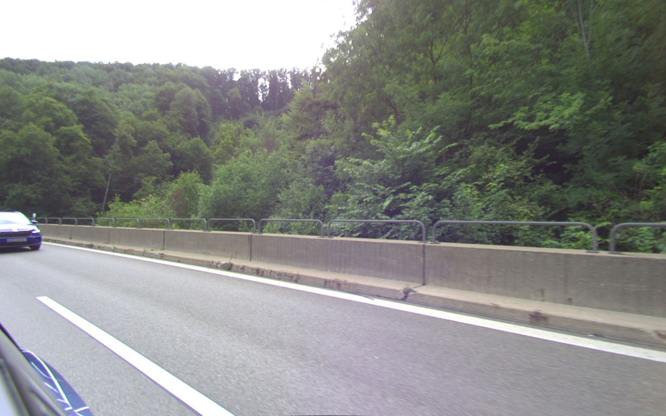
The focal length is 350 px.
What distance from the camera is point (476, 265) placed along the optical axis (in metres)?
5.43

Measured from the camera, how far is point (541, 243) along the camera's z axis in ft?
34.1

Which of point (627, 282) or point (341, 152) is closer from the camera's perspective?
point (627, 282)

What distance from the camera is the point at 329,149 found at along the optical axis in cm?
2002

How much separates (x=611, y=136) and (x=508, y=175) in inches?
141

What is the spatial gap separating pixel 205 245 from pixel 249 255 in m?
2.21

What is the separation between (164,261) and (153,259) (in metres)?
0.88

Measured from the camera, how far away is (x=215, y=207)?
2964 centimetres

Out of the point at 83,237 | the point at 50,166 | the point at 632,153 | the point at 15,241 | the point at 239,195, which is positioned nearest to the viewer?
the point at 632,153

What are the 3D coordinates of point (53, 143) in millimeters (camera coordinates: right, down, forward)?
(-55476, -12390, 69990)

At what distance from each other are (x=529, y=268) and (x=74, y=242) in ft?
66.2

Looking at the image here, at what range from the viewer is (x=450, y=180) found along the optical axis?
13.1 m

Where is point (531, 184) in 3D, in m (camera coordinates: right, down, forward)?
(7.30, -0.77, 12.40)

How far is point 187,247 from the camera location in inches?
444

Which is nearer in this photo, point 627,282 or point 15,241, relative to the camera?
point 627,282

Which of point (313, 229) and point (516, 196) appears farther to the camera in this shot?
point (313, 229)

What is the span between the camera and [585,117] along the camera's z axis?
1163cm

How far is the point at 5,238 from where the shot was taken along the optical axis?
14.9 metres

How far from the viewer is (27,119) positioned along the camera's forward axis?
77276 mm

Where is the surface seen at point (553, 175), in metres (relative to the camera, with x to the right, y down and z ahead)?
(10.69, -1.45, 16.37)

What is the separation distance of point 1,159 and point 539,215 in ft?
310

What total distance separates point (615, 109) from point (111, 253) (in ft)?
59.8

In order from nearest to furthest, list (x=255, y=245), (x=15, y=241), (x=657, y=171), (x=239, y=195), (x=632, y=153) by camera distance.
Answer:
(x=255, y=245)
(x=657, y=171)
(x=632, y=153)
(x=15, y=241)
(x=239, y=195)
